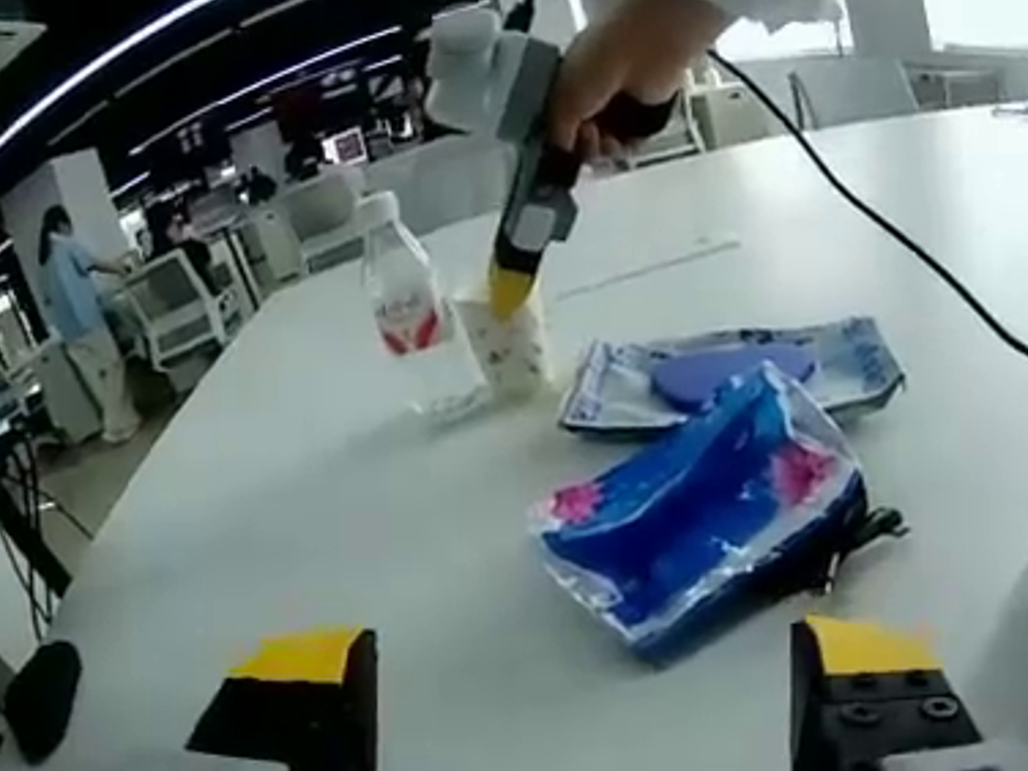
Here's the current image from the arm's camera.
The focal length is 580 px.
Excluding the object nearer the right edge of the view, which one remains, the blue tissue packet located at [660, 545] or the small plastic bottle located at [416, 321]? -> the small plastic bottle
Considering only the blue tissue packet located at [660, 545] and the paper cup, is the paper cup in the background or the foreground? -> the background
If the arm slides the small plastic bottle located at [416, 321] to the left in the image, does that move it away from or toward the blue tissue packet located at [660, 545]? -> away from
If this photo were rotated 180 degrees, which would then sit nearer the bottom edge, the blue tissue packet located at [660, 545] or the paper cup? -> the paper cup
